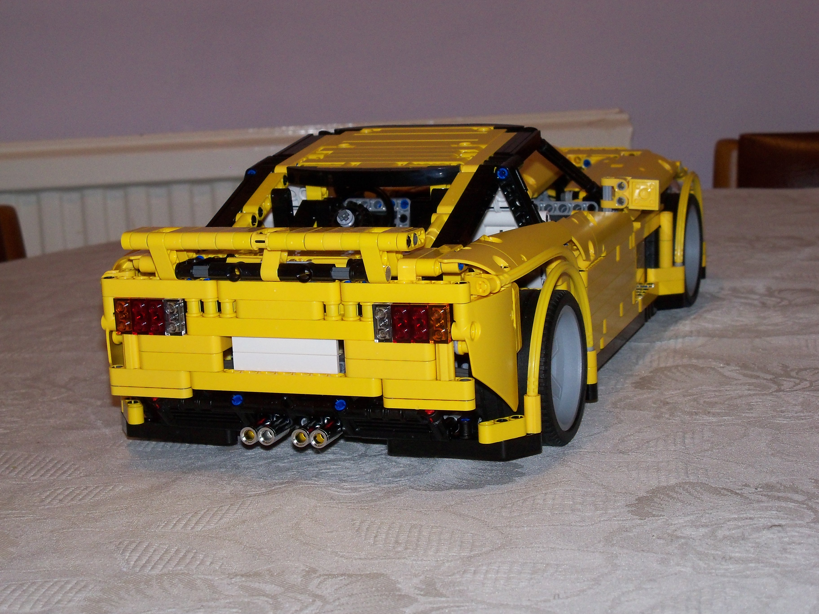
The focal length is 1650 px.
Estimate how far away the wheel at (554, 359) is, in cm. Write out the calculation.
Opposite edges: (553, 291), (552, 445)
Physical size ≈ 6.9 cm
Size in the image = √((553 − 552)² + (445 − 291)²) = 154 px
Distance from the camera = focal length × physical size ÷ size in the image = 1650 × 6.9 ÷ 154 = 73.9 cm
